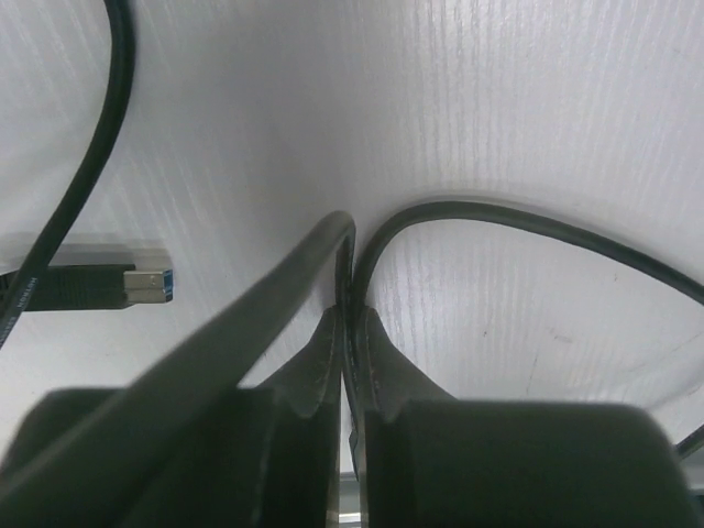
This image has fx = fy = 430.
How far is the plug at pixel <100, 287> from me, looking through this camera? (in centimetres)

I'd estimate 13.8 cm.

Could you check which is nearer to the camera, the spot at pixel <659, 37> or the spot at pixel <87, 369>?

The spot at pixel <659, 37> is closer.

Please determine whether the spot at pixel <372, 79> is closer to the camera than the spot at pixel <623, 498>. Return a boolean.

False

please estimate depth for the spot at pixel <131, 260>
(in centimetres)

Approximately 14.5 cm.

